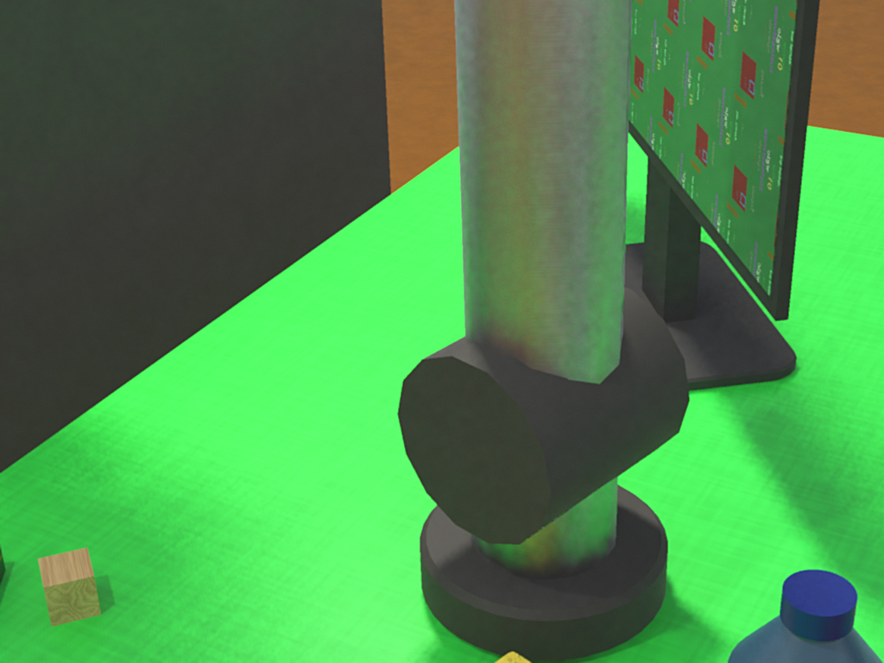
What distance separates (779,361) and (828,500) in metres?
0.153

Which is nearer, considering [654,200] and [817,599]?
[817,599]

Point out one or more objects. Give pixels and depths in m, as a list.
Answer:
- monitor (726,171): 0.886 m

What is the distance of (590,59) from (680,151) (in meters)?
0.326

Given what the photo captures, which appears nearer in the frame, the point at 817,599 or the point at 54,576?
the point at 817,599

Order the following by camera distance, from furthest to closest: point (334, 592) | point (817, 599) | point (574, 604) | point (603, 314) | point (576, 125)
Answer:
point (334, 592)
point (574, 604)
point (603, 314)
point (576, 125)
point (817, 599)

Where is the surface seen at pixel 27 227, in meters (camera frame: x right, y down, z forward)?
(-0.346, -0.087, 1.227)

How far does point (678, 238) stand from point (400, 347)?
0.713 ft

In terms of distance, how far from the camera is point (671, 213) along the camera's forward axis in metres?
1.045

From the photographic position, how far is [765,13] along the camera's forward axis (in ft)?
2.616

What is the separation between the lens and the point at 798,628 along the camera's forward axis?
1.951ft

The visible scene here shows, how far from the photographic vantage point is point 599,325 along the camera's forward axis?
0.726 metres

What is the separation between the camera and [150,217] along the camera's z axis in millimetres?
1368

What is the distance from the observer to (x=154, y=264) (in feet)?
4.552

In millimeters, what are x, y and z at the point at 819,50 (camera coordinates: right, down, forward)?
(1085, -807, 4228)

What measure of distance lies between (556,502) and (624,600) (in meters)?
0.086

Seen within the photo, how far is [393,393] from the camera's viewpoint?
1031mm

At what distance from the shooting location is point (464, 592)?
2.574ft
